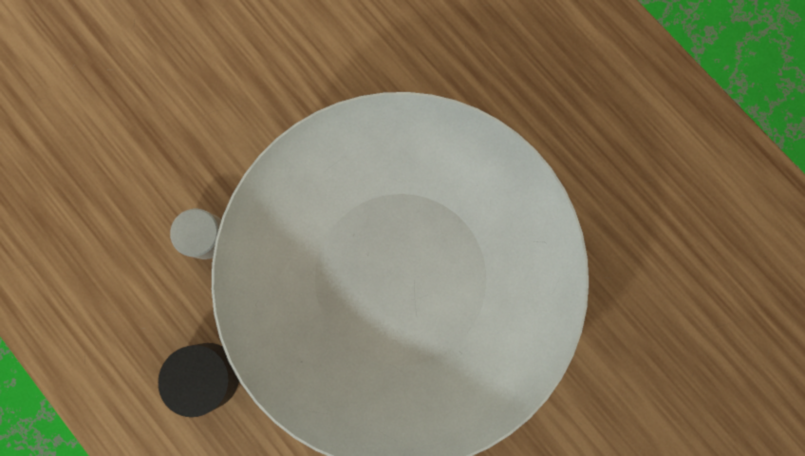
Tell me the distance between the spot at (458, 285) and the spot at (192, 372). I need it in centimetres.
19 centimetres

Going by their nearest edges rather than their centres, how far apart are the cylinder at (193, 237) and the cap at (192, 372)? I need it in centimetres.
6 centimetres

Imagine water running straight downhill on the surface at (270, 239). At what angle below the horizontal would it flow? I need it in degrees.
41 degrees

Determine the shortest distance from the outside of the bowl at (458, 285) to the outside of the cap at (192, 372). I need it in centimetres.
2 centimetres

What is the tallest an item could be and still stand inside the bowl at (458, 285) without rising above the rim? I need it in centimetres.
6 centimetres

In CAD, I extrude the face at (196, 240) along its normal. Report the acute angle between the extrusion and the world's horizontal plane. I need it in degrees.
90 degrees

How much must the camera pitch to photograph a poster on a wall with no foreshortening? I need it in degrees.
83 degrees

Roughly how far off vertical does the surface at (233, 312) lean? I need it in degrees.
24 degrees

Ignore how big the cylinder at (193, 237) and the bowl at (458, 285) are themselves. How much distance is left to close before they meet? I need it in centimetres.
2 centimetres

